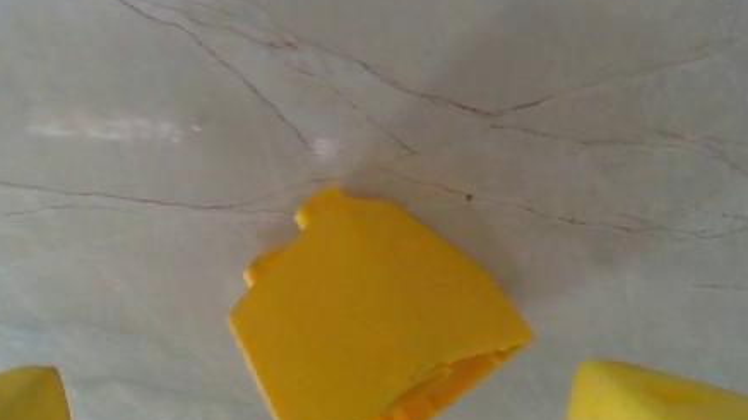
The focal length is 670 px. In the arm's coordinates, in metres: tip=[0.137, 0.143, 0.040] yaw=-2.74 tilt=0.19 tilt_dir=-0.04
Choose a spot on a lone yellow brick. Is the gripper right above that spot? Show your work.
Lone yellow brick: pixel (372, 323)
Going straight down, the gripper lands at: (322, 364)
Gap right in the picture ≈ 0.007 m
Gap up in the picture ≈ 0.007 m
Picture right, in the arm's axes = (cos(yaw), sin(yaw)) = (cos(-2.74), sin(-2.74)) = (-0.920, -0.391)
Picture up, in the arm's axes = (-sin(yaw), cos(yaw)) = (0.391, -0.920)
Move = gap right × picture right + gap up × picture up = 0.007 × (-0.920, -0.391) + 0.007 × (0.391, -0.920) = (-0.004, -0.009) m
Goal = tip + move = (0.137, 0.143) + (-0.004, -0.009) = (0.133, 0.134) m
Distance to move = √((-0.004)² + (-0.009)²) = 0.010 m
Lined up (within 0.02 m)? 0.010 < 0.02, so yes
